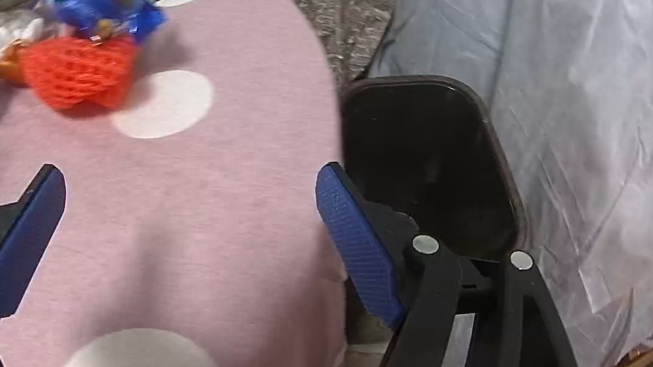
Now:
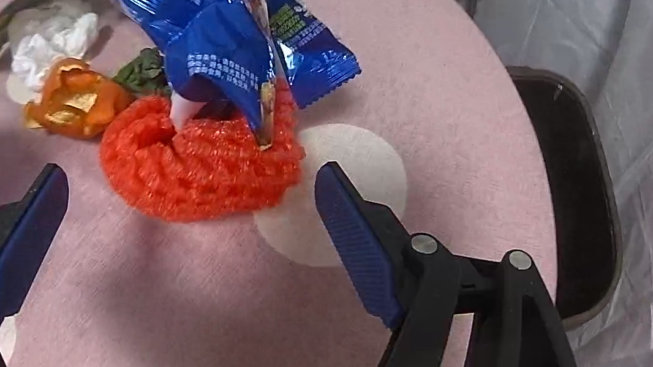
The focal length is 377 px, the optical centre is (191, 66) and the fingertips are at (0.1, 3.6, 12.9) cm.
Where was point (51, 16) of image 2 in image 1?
[13, 18]
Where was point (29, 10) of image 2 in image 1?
out of view
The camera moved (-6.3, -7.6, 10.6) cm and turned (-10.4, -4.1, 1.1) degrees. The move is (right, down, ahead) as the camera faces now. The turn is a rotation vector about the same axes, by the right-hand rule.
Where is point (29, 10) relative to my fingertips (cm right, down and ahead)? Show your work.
Match in image 1: out of view, so can't triangulate
Depth by eye ≈ 23.2 cm
Right of the camera ≈ -10.8 cm
Down from the camera ≈ -3.7 cm
Offset = (right, down, depth) - fingertips = (-10.8, -3.7, 23.2) - (0.1, 3.6, 12.9) = (-10.9, -7.3, 10.3) cm
If I closed now, would that point be between the fingertips? no
